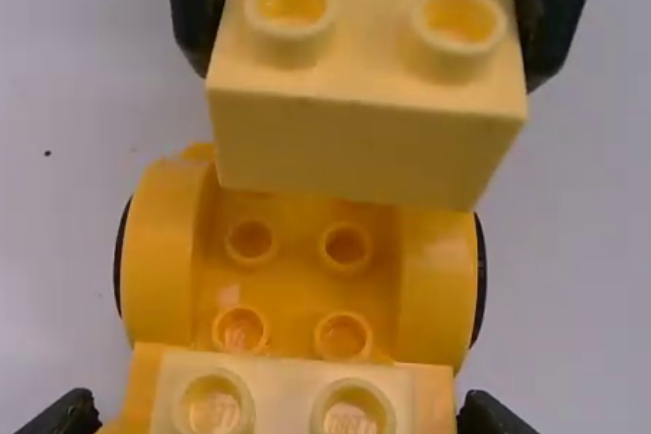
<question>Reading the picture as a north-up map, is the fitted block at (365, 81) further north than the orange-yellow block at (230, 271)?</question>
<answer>yes</answer>
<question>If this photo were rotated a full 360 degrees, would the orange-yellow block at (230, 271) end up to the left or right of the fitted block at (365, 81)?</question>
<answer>left</answer>
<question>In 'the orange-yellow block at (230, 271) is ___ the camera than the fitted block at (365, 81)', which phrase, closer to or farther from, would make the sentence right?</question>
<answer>farther from</answer>
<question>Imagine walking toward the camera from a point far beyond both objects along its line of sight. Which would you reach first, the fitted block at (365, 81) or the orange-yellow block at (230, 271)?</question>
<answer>the orange-yellow block</answer>
